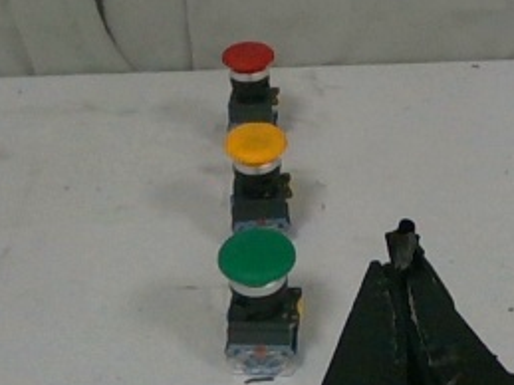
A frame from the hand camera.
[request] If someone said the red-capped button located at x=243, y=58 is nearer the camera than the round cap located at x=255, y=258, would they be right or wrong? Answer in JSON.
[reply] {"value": "wrong"}
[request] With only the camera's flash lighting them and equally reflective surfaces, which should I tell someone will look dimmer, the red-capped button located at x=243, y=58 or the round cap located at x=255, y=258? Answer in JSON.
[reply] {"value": "the red-capped button"}
